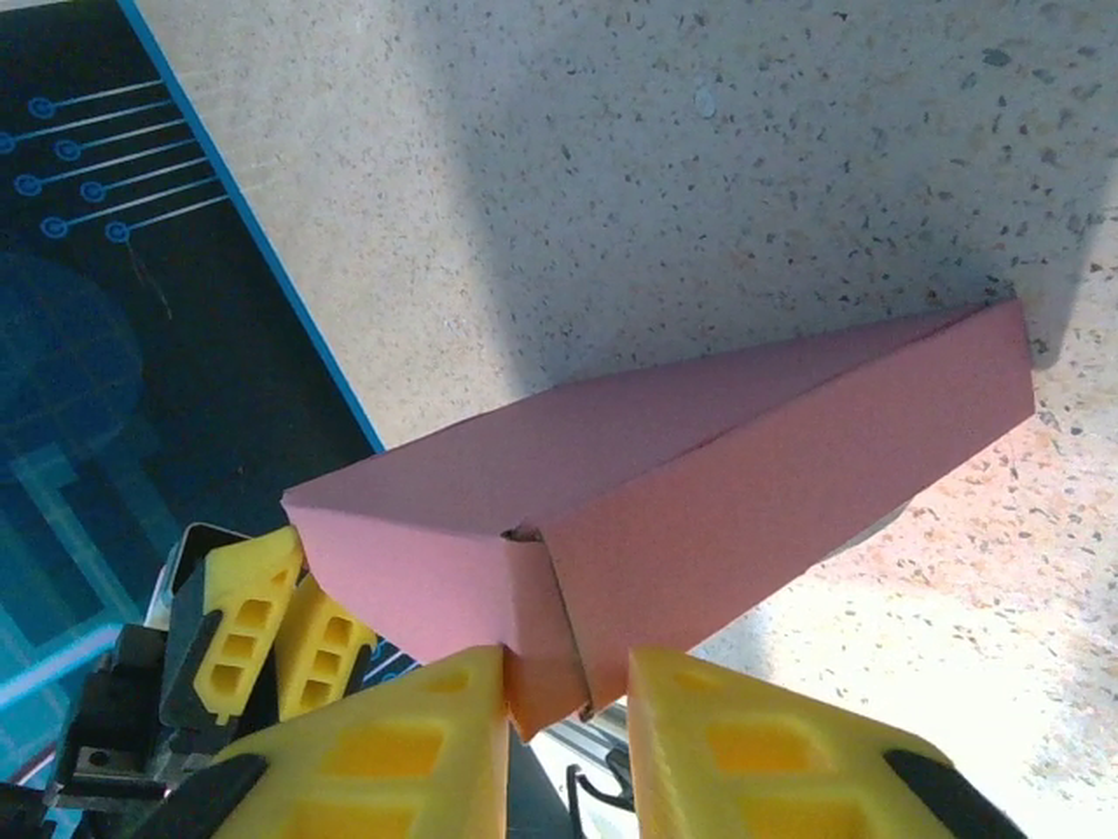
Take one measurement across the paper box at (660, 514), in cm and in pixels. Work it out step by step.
Physical size ≈ 16.0 cm
Edges: (373, 627), (1027, 371)
Apparent size = √((1027 - 373)² + (627 - 371)²) = 702 px
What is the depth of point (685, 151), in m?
0.20
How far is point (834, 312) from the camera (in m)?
0.19
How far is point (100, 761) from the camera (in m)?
0.23
